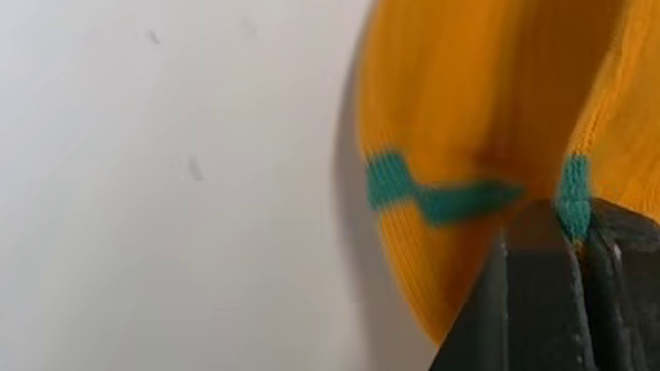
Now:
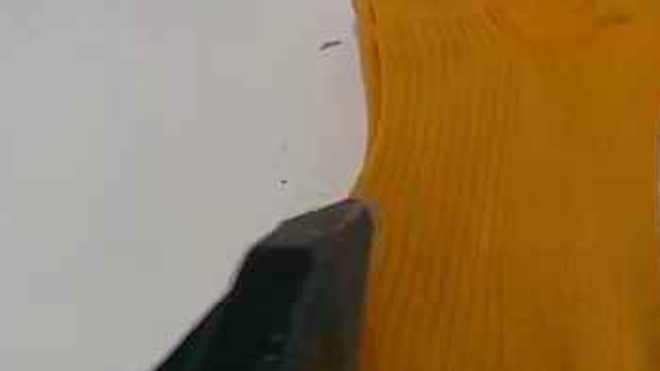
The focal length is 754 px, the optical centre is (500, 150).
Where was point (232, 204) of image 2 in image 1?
out of view
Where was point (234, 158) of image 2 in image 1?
out of view
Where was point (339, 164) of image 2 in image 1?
out of view
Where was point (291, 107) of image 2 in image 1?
out of view
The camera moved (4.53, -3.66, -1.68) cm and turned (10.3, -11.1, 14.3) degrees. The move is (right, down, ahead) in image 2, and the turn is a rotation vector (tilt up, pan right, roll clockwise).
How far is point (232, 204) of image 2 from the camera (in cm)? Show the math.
Match in image 1: out of view, so can't triangulate
Estimated depth: about 19.8 cm
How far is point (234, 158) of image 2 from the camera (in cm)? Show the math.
Match in image 1: out of view, so can't triangulate
Estimated depth: about 21.0 cm
